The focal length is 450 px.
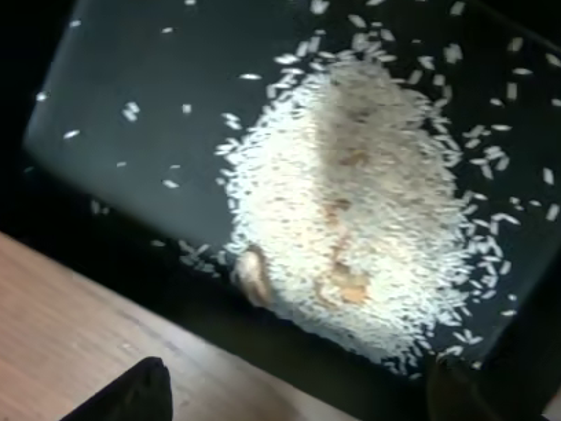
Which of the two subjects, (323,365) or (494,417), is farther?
(323,365)

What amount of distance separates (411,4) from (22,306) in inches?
9.47

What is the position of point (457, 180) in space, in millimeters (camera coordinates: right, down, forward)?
(81, -13, 202)

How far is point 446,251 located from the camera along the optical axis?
0.676ft

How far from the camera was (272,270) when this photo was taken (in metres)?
0.21

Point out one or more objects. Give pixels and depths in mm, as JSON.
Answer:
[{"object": "black tray", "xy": [128, 57], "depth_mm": 209}, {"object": "rice scraps", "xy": [356, 208], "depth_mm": 203}]

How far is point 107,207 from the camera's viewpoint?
0.22m

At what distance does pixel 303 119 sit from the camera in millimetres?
203

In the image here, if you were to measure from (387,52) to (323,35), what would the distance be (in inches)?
1.14

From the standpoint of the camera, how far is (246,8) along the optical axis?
20.0 cm

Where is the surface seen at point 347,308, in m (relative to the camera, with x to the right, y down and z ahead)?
(0.032, 0.047, 0.213)

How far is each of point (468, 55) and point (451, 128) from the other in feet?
0.10

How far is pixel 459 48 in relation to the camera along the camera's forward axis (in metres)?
0.19

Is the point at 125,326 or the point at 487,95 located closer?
the point at 487,95

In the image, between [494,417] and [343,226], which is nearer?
[494,417]

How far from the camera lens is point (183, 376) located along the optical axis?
234 mm

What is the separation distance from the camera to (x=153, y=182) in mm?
216
